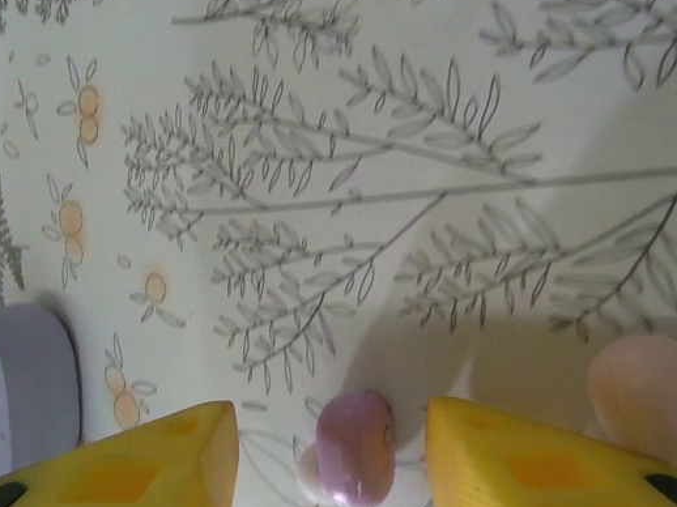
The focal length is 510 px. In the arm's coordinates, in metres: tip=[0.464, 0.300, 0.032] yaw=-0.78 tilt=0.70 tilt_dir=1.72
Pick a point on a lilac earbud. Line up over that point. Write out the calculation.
Lilac earbud: pixel (356, 447)
Spot straight below the gripper: (343, 418)
Gap right in the image ≈ 0.003 m
Gap up in the image ≈ -0.006 m
Image right, in the arm's axes = (cos(yaw), sin(yaw)) = (cos(-0.78), sin(-0.78)) = (0.711, -0.703)
Image up, in the arm's axes = (-sin(yaw), cos(yaw)) = (0.703, 0.711)
Move = gap right · image right + gap up · image up = 0.003 · (0.711, -0.703) + (-0.006) · (0.703, 0.711) = (-0.002, -0.006) m
Goal = tip + move = (0.464, 0.300) + (-0.002, -0.006) = (0.462, 0.294) m
Length of the move = √((-0.002)² + (-0.006)²) = 0.006 m
Already lined up (within 0.02 m)? 0.006 < 0.02, so yes
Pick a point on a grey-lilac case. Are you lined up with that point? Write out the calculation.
Grey-lilac case: pixel (12, 382)
Spot straight below the gripper: (343, 418)
Gap right in the image ≈ -0.103 m
Gap up in the image ≈ -0.008 m (measured in the arm's xy plane; from this camera angle, the point appears above the landing spot)
Image right, in the arm's axes = (cos(yaw), sin(yaw)) = (cos(-0.78), sin(-0.78)) = (0.711, -0.703)
Image up, in the arm's axes = (-sin(yaw), cos(yaw)) = (0.703, 0.711)
Move = gap right · image right + gap up · image up = -0.103 · (0.711, -0.703) + (-0.008) · (0.703, 0.711) = (-0.079, 0.067) m
Goal = tip + move = (0.464, 0.300) + (-0.079, 0.067) = (0.385, 0.367) m
Length of the move = √((-0.079)² + 0.067²) = 0.104 m
Lined up (within 0.02 m)? 0.104 ≥ 0.02, so no
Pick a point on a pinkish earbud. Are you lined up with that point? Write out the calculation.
Pinkish earbud: pixel (663, 408)
Spot straight below the gripper: (343, 418)
Gap right in the image ≈ 0.050 m
Gap up in the image ≈ 0.010 m
Image right, in the arm's axes = (cos(yaw), sin(yaw)) = (cos(-0.78), sin(-0.78)) = (0.711, -0.703)
Image up, in the arm's axes = (-sin(yaw), cos(yaw)) = (0.703, 0.711)
Move = gap right · image right + gap up · image up = 0.050 · (0.711, -0.703) + 0.010 · (0.703, 0.711) = (0.043, -0.028) m
Goal = tip + move = (0.464, 0.300) + (0.043, -0.028) = (0.507, 0.272) m
Length of the move = √(0.043² + (-0.028)²) = 0.051 m
Lined up (within 0.02 m)? 0.051 ≥ 0.02, so no
